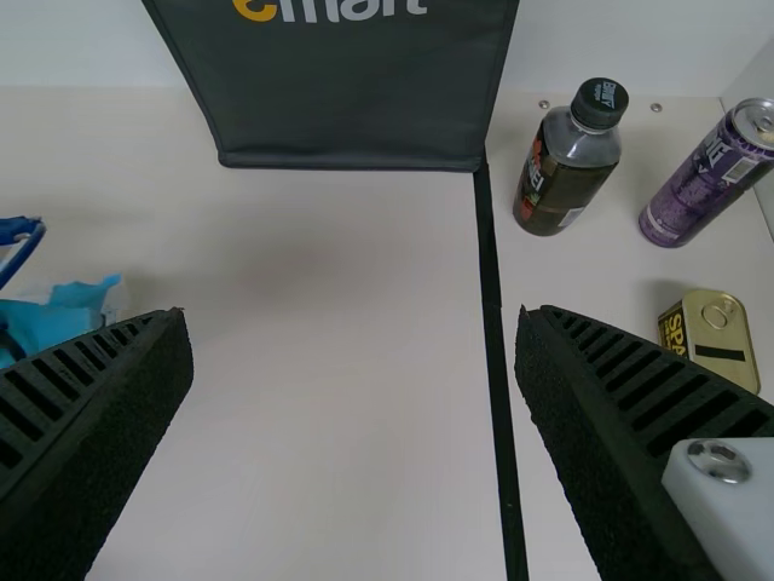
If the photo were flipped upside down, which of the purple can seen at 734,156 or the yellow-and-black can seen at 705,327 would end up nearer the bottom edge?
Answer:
The purple can.
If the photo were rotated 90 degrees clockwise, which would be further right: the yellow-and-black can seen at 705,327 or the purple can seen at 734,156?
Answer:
The purple can.
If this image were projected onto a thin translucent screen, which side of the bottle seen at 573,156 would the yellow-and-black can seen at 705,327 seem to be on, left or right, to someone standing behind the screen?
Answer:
Left.
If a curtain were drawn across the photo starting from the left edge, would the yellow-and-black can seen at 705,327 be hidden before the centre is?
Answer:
No.
